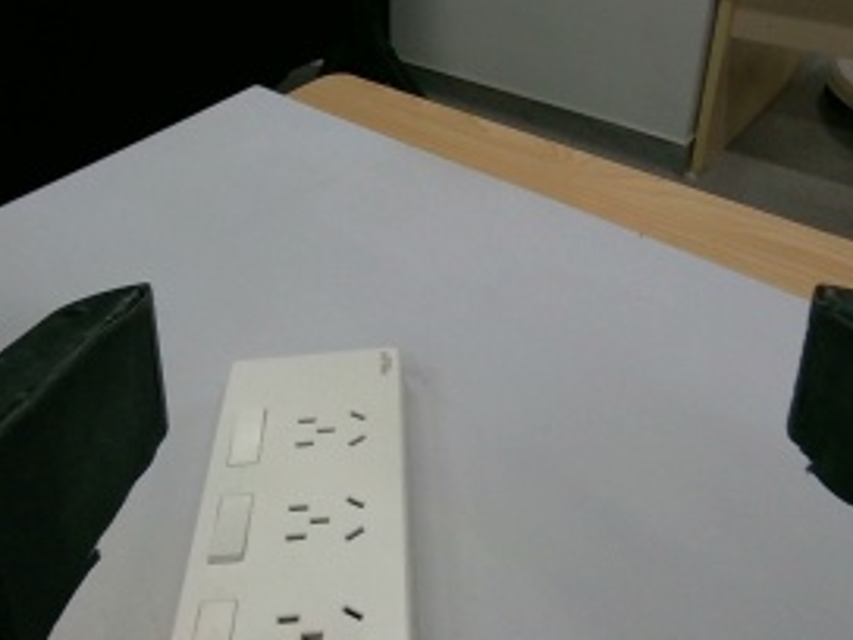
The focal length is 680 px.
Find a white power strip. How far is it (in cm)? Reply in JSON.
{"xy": [296, 572], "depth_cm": 25.3}
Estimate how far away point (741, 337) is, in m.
0.355
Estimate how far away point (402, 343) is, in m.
0.375
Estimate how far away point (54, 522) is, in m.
0.069
